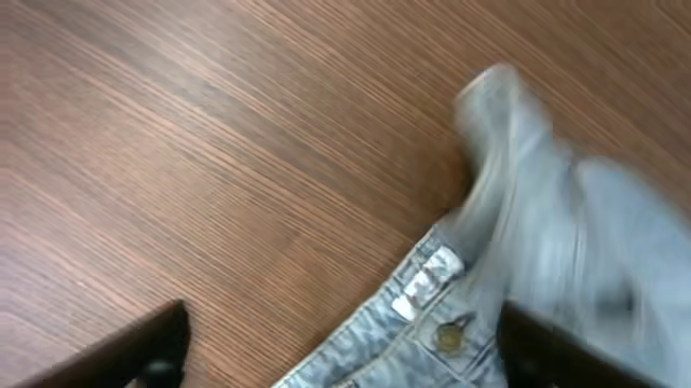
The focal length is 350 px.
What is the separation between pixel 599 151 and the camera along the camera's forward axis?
0.735 feet

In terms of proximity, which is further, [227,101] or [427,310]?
[427,310]

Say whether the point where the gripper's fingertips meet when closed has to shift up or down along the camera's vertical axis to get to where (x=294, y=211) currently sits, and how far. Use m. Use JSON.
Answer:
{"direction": "up", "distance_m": 0.024}

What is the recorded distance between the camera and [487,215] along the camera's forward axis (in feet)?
0.715

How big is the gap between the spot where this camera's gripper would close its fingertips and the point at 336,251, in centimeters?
11.7

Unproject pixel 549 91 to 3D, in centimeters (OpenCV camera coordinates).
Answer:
(12.7, -6.5, 21.7)

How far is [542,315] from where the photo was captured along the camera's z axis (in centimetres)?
22.0

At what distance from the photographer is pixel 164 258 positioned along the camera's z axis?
0.663 feet

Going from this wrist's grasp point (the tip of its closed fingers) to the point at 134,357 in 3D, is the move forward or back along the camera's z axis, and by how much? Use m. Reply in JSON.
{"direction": "back", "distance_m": 0.024}

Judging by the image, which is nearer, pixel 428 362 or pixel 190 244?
pixel 190 244

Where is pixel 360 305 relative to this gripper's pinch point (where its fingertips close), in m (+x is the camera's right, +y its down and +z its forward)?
(0.009, 0.035, 0.121)

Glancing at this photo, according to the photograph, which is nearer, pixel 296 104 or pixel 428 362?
pixel 296 104

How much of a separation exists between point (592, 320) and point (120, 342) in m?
0.256

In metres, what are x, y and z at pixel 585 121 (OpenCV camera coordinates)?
(0.153, -0.047, 0.221)

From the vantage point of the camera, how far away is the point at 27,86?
0.614ft

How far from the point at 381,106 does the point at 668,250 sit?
21.5 centimetres

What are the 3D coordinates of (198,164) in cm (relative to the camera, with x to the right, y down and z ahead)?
(-8.5, -1.7, 20.0)

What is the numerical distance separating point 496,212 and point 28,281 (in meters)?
0.276

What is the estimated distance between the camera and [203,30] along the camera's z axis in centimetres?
19.4

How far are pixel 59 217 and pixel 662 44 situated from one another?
379 millimetres

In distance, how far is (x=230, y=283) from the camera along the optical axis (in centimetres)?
20.7

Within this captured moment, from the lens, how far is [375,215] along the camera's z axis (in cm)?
21.3

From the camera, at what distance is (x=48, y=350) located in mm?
200

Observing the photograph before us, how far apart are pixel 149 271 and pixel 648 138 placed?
323mm

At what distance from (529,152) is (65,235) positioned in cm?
27.8
